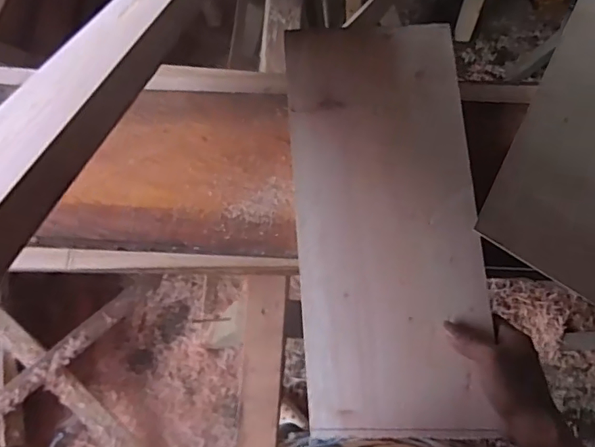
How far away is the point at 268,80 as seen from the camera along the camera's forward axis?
0.694m

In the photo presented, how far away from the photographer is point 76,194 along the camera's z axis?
2.002 feet

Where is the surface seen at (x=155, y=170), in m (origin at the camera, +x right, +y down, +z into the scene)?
(-0.164, -0.062, 0.624)

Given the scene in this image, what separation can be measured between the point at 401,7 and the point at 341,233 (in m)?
1.419

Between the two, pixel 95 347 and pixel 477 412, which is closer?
pixel 477 412

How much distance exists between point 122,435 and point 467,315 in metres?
1.192

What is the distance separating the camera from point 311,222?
563mm

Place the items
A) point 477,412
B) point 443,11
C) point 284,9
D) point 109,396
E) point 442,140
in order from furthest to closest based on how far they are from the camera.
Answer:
point 443,11
point 109,396
point 284,9
point 442,140
point 477,412

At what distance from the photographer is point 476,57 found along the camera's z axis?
1.592m

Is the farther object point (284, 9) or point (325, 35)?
point (284, 9)

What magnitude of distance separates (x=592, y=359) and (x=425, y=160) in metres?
1.082

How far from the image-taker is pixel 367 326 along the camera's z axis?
1.776 ft

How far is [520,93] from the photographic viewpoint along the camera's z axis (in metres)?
0.609

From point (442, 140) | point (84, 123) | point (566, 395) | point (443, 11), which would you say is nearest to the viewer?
point (84, 123)

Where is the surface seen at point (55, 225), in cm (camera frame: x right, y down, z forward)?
(-27.3, 0.2, 61.5)

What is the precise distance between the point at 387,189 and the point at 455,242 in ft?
0.309

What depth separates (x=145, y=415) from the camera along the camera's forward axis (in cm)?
143.0

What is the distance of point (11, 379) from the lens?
1.320 m

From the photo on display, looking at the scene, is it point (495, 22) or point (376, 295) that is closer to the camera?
point (376, 295)

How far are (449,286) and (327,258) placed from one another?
135mm

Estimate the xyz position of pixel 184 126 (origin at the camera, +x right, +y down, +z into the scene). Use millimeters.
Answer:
(-134, -117, 636)

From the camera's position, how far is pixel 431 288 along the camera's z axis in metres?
0.543

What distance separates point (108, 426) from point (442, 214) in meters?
1.191
